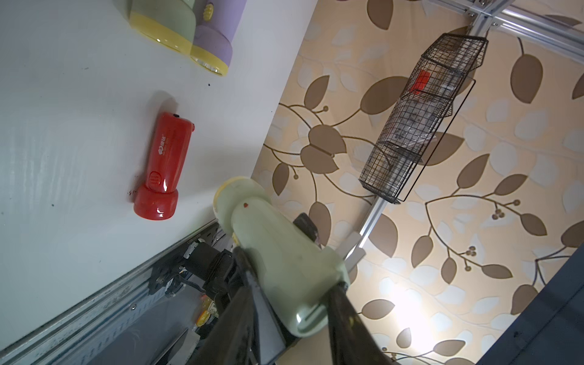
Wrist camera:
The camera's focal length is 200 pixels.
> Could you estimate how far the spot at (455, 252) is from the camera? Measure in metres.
Depth: 0.64 metres.
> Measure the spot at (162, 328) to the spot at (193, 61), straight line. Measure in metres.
Around 0.58 metres, point to point.
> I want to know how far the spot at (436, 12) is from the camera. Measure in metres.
Close to 0.56 metres.
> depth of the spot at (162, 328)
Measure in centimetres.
Roughly 50 centimetres from the viewpoint.
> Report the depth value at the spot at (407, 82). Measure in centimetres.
Approximately 55 centimetres.
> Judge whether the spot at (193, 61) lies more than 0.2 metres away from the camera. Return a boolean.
true
